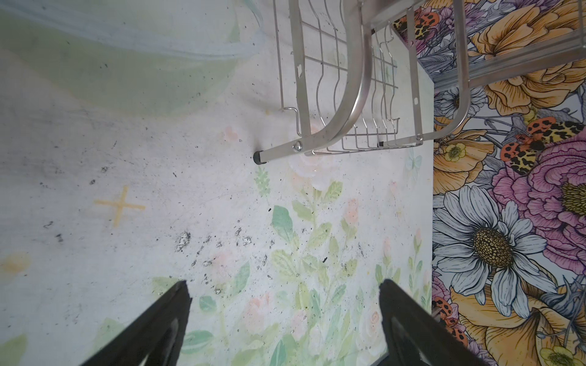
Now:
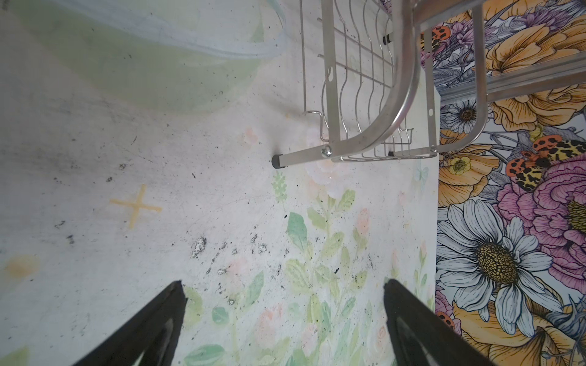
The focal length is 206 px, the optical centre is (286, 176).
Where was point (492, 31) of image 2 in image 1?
[481, 14]
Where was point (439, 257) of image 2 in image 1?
[435, 244]
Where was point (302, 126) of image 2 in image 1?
[283, 122]
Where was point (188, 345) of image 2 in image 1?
hidden
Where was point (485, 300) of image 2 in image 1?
[482, 284]
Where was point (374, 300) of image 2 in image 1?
[365, 287]
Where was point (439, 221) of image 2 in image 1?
[436, 209]
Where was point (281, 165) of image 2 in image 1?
[262, 160]
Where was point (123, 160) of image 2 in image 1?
[105, 164]
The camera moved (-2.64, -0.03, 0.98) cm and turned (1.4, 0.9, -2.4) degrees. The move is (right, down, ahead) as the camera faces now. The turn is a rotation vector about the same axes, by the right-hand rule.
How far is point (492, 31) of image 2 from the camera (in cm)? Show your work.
Same point in image 1: (481, 14)
Lens distortion: small, but non-square pixels can throw off triangulation
Depth by eye ≈ 50.6 cm
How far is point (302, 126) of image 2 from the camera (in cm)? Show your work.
Same point in image 1: (283, 122)
Lens distortion: small
With the camera's turn undone = (283, 122) rotated by (-1.4, -0.9, 2.4) degrees = (282, 127)
Parallax in x = 282 - 302 = -20 px
Pixels from centre = 282 - 286 = -4 px
Depth = (focal length · move right - pixels from centre · move ahead) / parallax = (206 · (-2.64) - (-4) · 0.98) / (-20) = (-543.84 - (-3.92)) / (-20) = -539.92 / (-20) = 27.0 cm
